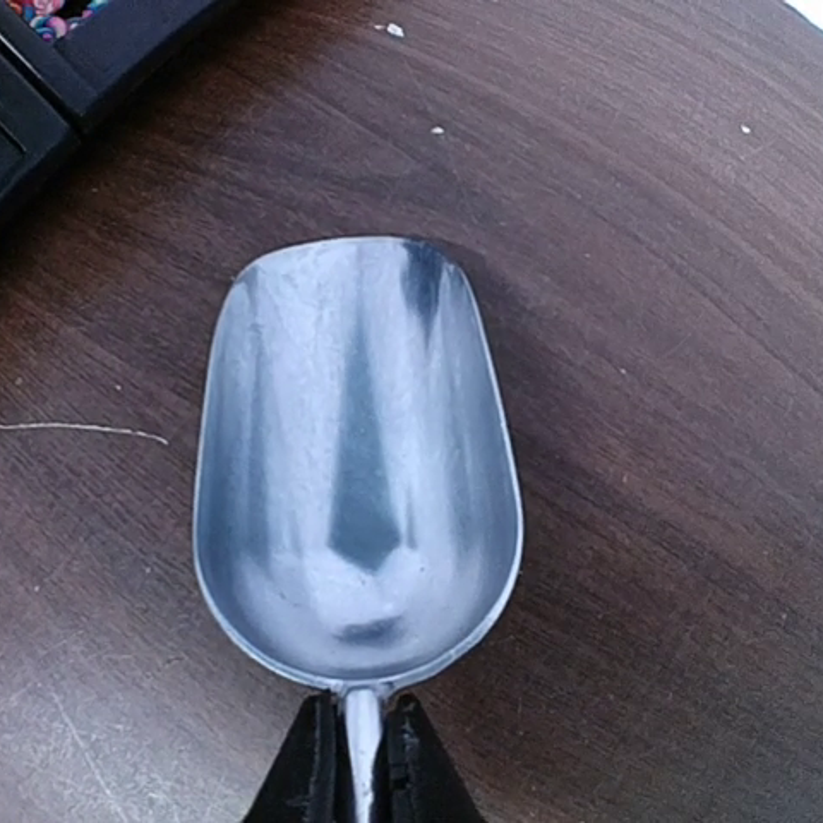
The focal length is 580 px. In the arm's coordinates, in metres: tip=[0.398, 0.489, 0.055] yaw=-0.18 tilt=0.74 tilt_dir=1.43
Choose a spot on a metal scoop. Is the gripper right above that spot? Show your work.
Metal scoop: pixel (362, 522)
Spot straight below the gripper: (362, 719)
Offset right in the picture ≈ 0.000 m
Offset up in the picture ≈ 0.037 m
Picture right, in the arm's axes = (cos(yaw), sin(yaw)) = (cos(-0.18), sin(-0.18)) = (0.984, -0.179)
Picture up, in the arm's axes = (-sin(yaw), cos(yaw)) = (0.179, 0.984)
Move = offset right × picture right + offset up × picture up = 0.000 × (0.984, -0.179) + 0.037 × (0.179, 0.984) = (0.007, 0.036) m
New position = tip + move = (0.398, 0.489) + (0.007, 0.036) = (0.405, 0.525) m
Distance to move = √(0.007² + 0.036²) = 0.037 m
Lined up (within 0.02 m)? 0.037 ≥ 0.02, so no
